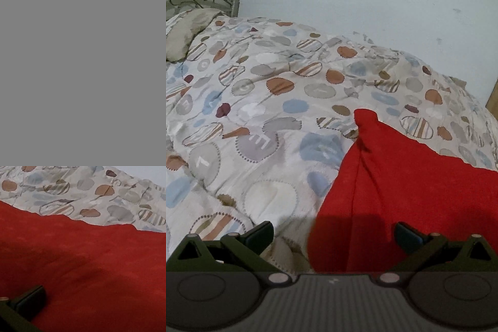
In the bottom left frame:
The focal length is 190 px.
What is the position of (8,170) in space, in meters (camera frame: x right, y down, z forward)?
(-0.285, -0.285, 0.648)

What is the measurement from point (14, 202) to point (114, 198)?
10.82 inches

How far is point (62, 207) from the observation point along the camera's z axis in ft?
1.482

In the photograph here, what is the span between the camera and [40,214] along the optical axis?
0.414 metres

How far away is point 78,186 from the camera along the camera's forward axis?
598 millimetres

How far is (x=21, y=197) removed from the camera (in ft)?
1.679

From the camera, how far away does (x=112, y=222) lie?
0.416m

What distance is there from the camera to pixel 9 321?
2.98 inches

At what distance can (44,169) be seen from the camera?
62.9 cm

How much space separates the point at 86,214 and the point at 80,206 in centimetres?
4.9

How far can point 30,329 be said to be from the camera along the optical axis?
72 mm

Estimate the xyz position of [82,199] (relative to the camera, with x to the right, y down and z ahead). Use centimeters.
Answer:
(-0.3, -13.2, 51.8)

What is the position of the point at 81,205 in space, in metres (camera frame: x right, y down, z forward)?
(-0.004, -0.106, 0.473)

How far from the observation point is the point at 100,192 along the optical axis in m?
0.560
